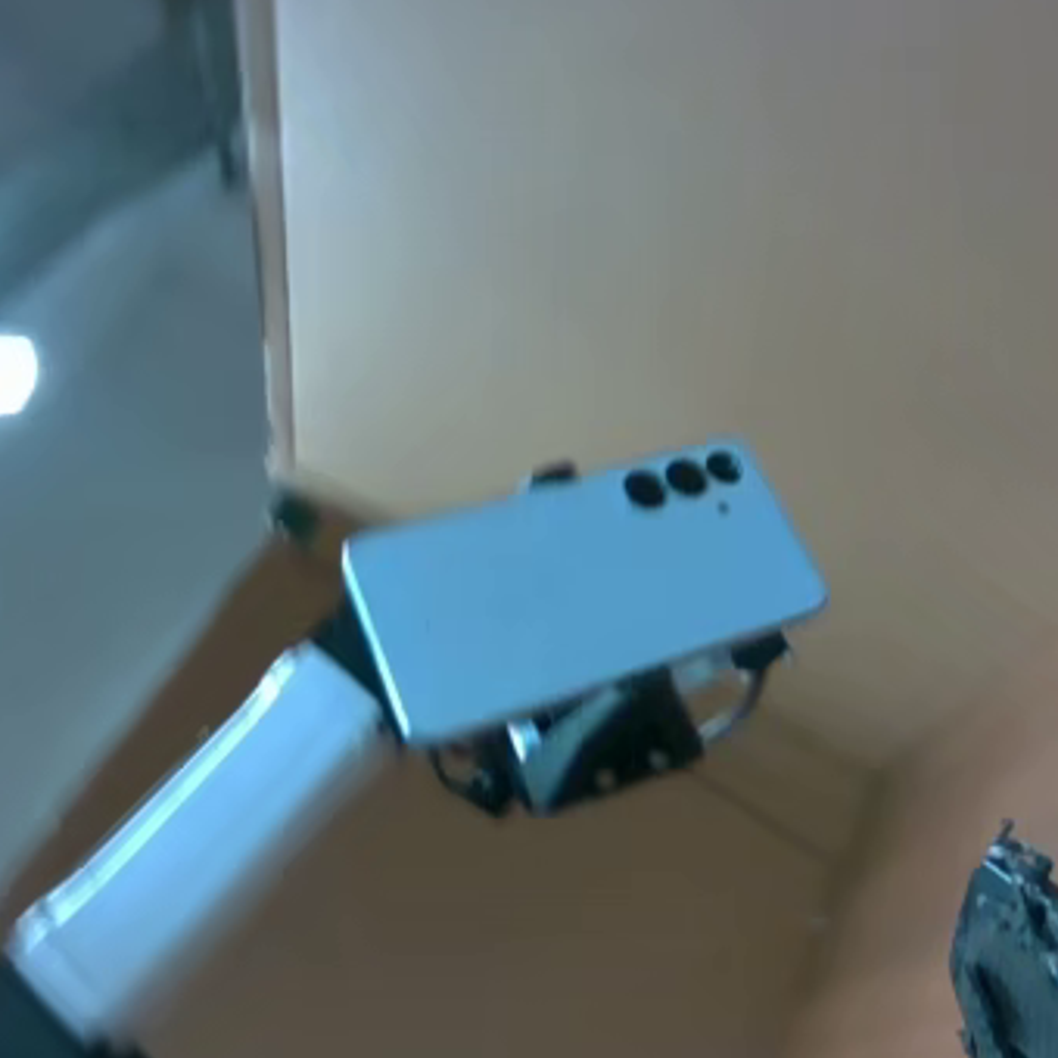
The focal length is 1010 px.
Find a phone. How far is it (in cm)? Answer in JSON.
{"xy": [539, 592], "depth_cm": 31.3}
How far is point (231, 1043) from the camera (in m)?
0.89
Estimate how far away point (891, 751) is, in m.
1.07
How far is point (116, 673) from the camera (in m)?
2.82
